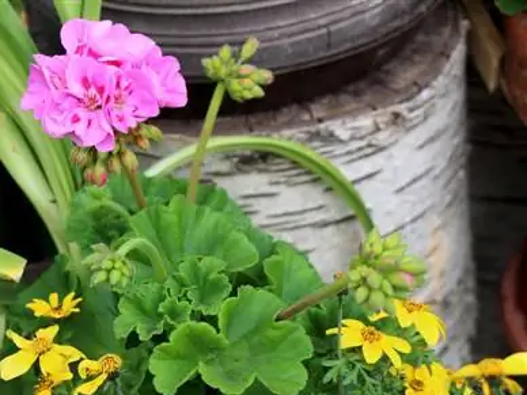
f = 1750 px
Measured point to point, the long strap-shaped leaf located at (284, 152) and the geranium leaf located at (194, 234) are 119 mm apart.
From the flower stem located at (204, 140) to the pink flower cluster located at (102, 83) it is 105 mm.
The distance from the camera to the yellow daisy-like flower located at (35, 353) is 989 mm.
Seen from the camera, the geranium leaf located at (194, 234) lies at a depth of 1056 mm.
